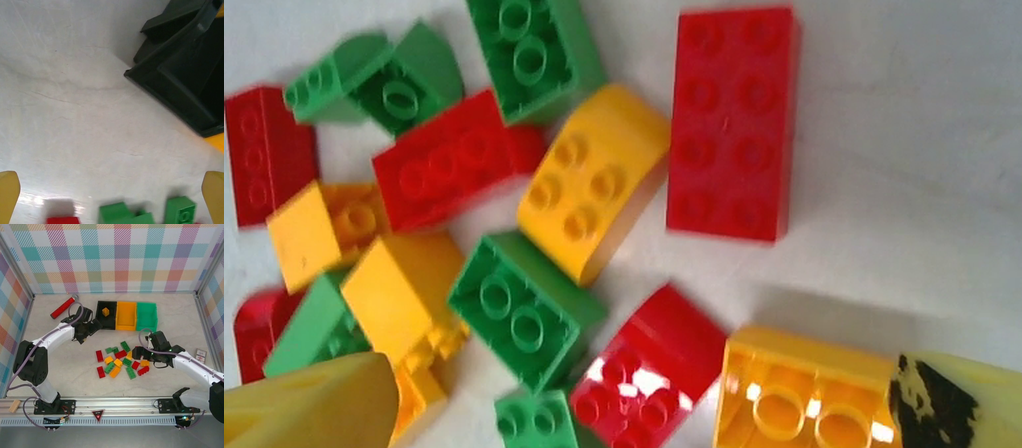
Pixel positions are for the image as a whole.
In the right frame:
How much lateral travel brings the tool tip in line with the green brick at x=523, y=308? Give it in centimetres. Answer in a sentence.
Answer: The sideways correction needed to align the end effector with the green brick at x=523, y=308 is 3.8 centimetres left.
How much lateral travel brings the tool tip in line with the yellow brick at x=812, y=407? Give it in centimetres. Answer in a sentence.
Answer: The sideways correction needed to align the end effector with the yellow brick at x=812, y=407 is 4.5 centimetres right.
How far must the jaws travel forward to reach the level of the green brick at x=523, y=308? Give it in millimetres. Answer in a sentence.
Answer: The axial distance from the jaws to the green brick at x=523, y=308 is 68 millimetres.
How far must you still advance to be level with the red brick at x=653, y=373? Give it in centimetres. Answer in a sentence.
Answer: Depth-wise, along the approach, the red brick at x=653, y=373 lies in front of the fingers by 4.8 centimetres.
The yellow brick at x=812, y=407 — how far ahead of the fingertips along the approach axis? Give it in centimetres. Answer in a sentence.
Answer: To be level with the yellow brick at x=812, y=407, the gripper must still advance 2.8 centimetres.
